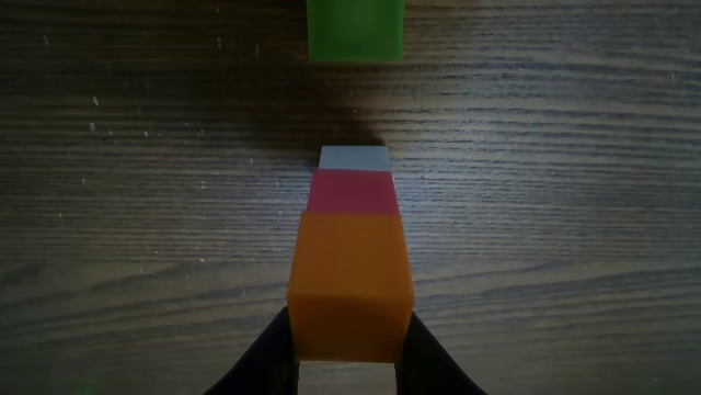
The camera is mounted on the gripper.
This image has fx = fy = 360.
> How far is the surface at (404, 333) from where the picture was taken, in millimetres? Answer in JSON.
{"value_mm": 78}
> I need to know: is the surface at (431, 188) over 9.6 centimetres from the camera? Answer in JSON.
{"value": true}
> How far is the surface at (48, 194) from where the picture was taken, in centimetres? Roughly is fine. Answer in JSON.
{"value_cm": 15}
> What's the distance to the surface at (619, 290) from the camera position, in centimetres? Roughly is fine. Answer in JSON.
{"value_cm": 18}
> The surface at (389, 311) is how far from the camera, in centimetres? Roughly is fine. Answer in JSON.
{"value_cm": 7}
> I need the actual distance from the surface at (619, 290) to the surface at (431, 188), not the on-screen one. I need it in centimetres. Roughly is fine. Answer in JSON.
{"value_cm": 12}
